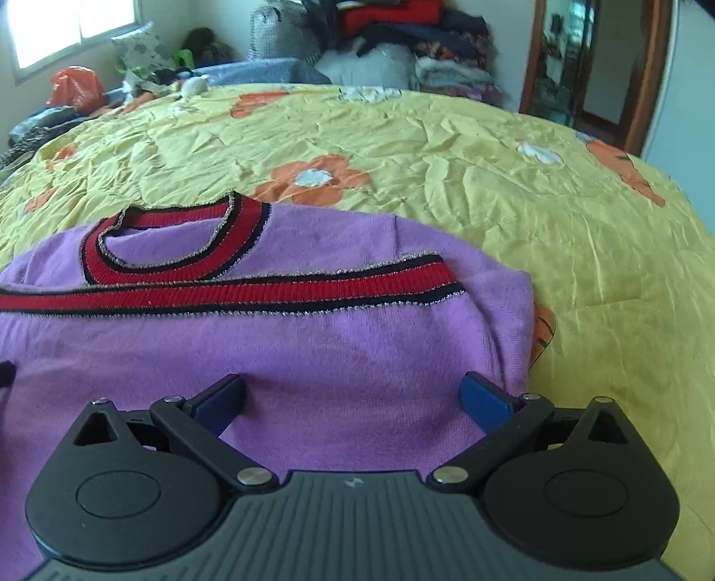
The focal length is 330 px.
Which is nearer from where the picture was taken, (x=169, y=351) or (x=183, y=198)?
(x=169, y=351)

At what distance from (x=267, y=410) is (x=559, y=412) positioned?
11.2cm

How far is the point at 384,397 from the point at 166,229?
190mm

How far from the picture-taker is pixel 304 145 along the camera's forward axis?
1.076 ft

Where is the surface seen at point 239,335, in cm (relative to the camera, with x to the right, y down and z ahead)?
(-5.7, 1.8, 15.9)

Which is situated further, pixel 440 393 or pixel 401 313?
pixel 401 313

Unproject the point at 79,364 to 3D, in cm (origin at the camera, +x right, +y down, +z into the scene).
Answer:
(-16.0, 3.8, 14.4)

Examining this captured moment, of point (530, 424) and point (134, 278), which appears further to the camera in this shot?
point (134, 278)

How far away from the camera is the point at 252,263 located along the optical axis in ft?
0.664

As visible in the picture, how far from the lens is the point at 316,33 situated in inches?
53.70

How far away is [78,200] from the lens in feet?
0.962

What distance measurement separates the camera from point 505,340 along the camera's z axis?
0.147m

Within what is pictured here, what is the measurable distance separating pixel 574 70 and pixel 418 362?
418.2 centimetres

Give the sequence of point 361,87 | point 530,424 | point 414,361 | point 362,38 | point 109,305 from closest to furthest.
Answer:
point 530,424 < point 414,361 < point 109,305 < point 361,87 < point 362,38

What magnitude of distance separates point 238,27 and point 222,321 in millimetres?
2925

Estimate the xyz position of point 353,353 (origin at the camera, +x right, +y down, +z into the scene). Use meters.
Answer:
(0.000, 0.025, 0.152)

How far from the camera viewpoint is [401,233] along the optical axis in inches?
8.28

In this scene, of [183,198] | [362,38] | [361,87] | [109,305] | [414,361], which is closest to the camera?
[414,361]

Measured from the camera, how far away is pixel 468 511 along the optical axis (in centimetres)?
4.6

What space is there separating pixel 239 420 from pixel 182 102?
2.242ft

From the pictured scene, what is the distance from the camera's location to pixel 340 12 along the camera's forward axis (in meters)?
1.272

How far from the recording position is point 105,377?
0.463 feet

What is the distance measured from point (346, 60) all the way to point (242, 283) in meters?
1.805
